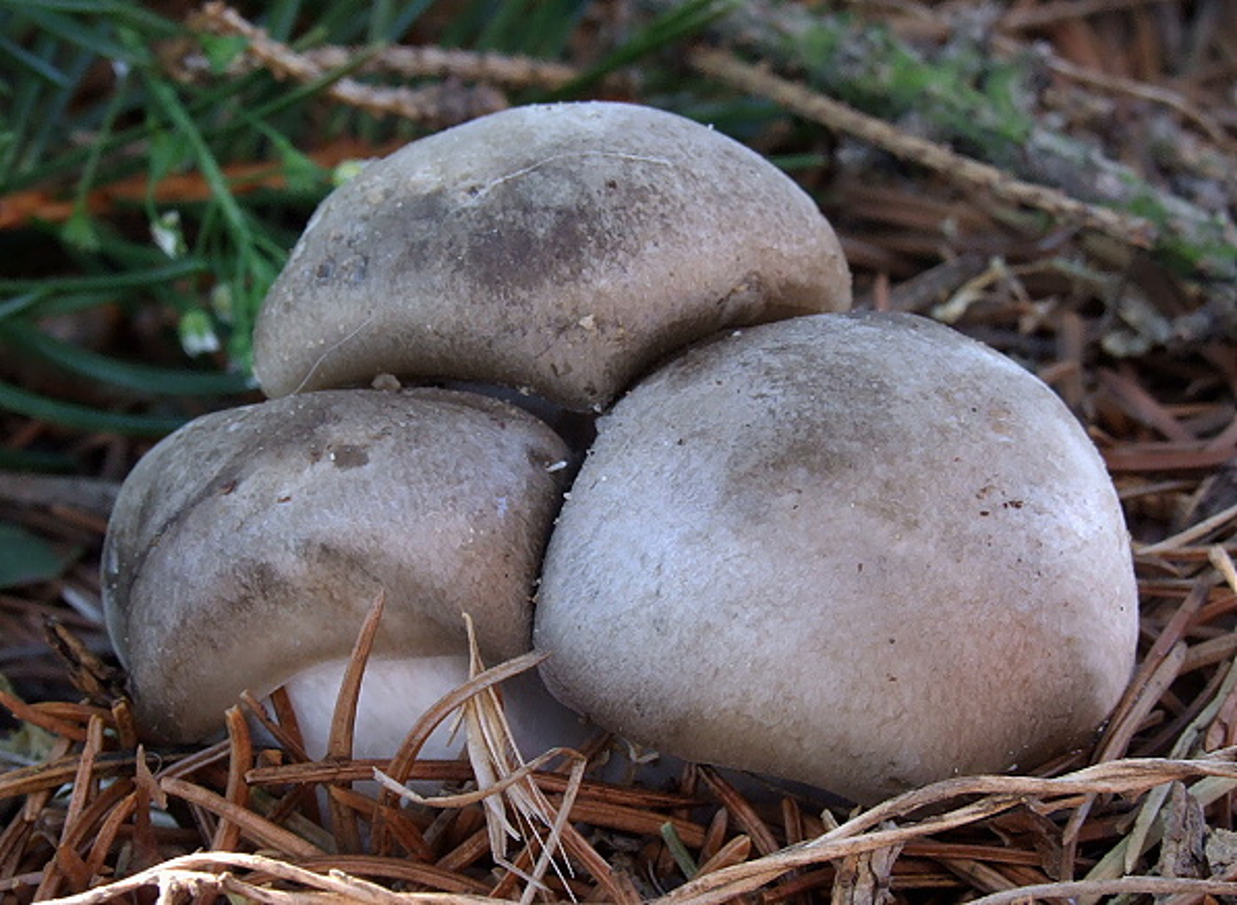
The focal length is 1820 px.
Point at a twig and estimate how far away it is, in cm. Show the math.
Location: (923, 150)
Endpoints: (691, 59), (1155, 241)
Span in pixels = sqrt((1155 - 691)**2 + (241 - 59)**2) = 498 px
True span ~ 5.9 cm
Distance from the camera = focal length * true span / span in pixels = 1820 * 5.9 / 498 = 21.6 cm
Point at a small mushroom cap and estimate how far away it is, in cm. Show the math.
Location: (842, 560)
Endpoints: (548, 551), (1132, 572)
Span in pixels = sqrt((1132 - 548)**2 + (572 - 551)**2) = 584 px
True span ~ 4.6 cm
Distance from the camera = focal length * true span / span in pixels = 1820 * 4.6 / 584 = 14.3 cm
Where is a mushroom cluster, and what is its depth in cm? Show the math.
Location: (684, 510)
Endpoints: (162, 444), (1124, 560)
Span in pixels = sqrt((1124 - 162)**2 + (560 - 444)**2) = 969 px
True span ~ 8.0 cm
Distance from the camera = focal length * true span / span in pixels = 1820 * 8.0 / 969 = 15.0 cm
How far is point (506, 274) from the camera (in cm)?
15.4
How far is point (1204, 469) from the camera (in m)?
0.187
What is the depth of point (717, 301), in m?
0.159
